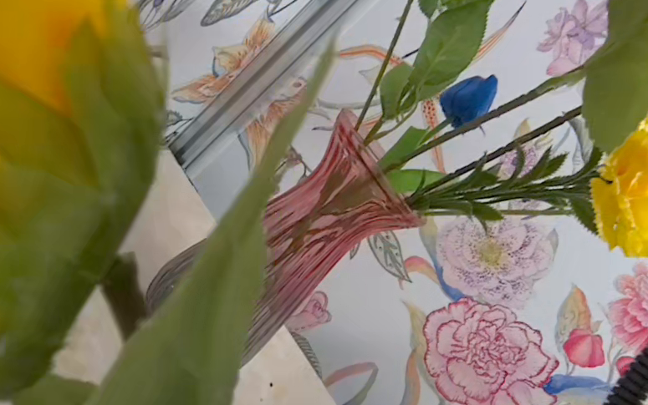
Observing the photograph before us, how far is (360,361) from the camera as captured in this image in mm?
710

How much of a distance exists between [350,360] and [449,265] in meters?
0.168

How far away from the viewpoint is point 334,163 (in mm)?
401

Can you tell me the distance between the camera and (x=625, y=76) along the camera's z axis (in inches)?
9.08

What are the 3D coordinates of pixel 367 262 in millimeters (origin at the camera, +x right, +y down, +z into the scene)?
(51, 73, 705)

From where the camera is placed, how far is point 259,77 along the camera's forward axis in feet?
2.279

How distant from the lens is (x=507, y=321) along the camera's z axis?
0.664m

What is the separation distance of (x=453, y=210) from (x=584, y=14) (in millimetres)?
360

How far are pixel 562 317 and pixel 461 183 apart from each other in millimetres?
357

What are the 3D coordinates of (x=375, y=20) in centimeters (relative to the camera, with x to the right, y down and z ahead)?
(5.4, -19.2, 67.5)

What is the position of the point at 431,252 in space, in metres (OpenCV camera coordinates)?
(0.125, 0.059, 0.684)

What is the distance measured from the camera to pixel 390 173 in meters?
0.389

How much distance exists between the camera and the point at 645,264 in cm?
62.7

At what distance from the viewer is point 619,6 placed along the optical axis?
0.237 meters

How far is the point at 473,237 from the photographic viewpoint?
67.2 centimetres
